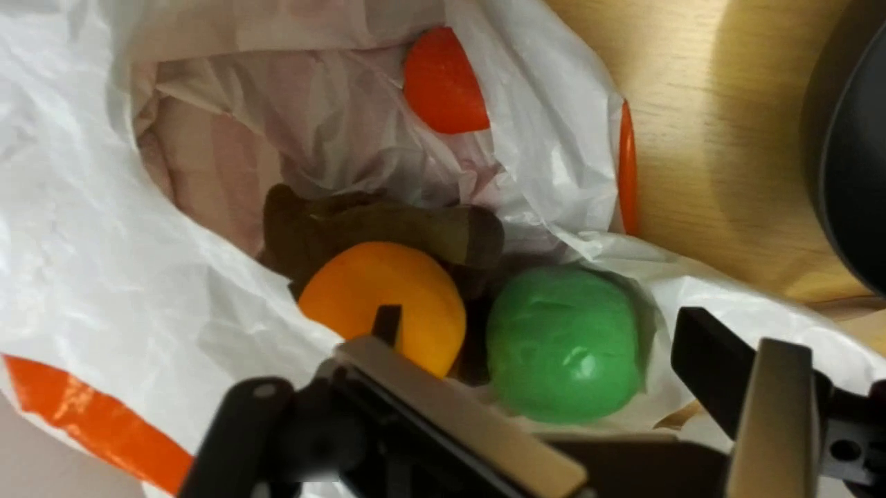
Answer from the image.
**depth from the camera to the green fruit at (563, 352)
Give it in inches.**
9 in

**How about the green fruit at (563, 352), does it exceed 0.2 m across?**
no

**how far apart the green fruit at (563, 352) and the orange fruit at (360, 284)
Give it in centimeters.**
10 cm

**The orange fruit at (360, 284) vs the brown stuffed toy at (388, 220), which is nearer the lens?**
the orange fruit

